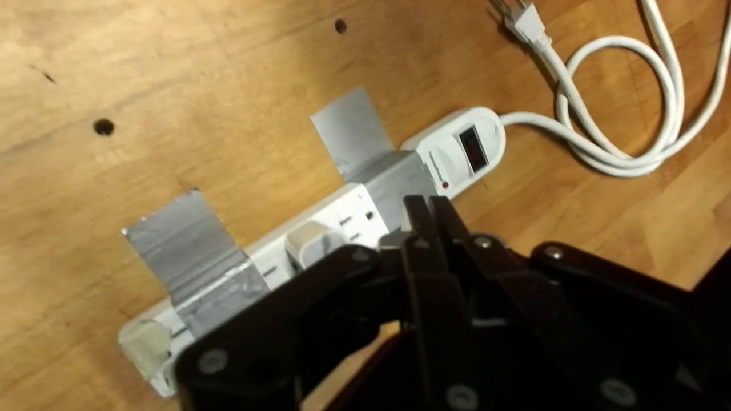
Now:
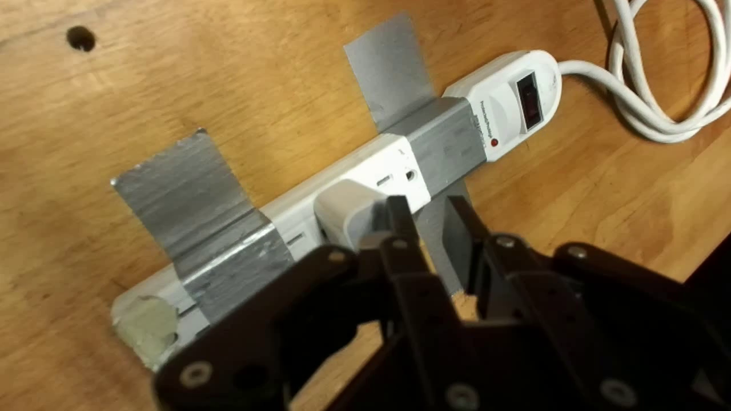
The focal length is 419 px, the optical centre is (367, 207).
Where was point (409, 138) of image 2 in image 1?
[366, 185]
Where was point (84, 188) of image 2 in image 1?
[102, 237]
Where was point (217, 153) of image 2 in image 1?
[207, 205]
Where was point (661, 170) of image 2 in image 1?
[629, 203]
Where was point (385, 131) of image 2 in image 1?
[350, 180]
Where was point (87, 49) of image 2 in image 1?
[107, 134]
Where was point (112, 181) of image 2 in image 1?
[123, 231]
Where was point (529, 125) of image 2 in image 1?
[475, 169]
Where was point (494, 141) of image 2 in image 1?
[445, 184]
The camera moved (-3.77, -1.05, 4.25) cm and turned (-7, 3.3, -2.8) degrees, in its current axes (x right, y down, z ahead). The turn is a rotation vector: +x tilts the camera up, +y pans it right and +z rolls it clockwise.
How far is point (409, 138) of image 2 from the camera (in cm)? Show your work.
Same point in image 1: (366, 185)
Lens distortion: small
Without the rotation = (366, 185) rotated by (7, -3.3, 2.8) degrees = (344, 132)
Disparity in x = 344 − 409 = -65 px
Pixels from centre = 344 − 367 = -23 px
Depth = (focal length × move right − pixels from centre × move ahead) ÷ disparity = (419 × (-3.77) − (-23) × 4.25) ÷ (-65) = (-1579.63 − (-97.75)) ÷ (-65) = -1481.88 ÷ (-65) = 22.8 cm
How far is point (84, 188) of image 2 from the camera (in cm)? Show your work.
Same point in image 1: (102, 237)
Lens distortion: small
Without the rotation = (102, 237) rotated by (7, -3.3, 2.8) degrees = (67, 172)
Disparity in x = 67 − 84 = -17 px
Pixels from centre = 67 − 367 = -300 px
Depth = (focal length × move right − pixels from centre × move ahead) ÷ disparity = (419 × (-3.77) − (-300) × 4.25) ÷ (-17) = (-1579.63 − (-1275)) ÷ (-17) = -304.63 ÷ (-17) = 17.9 cm
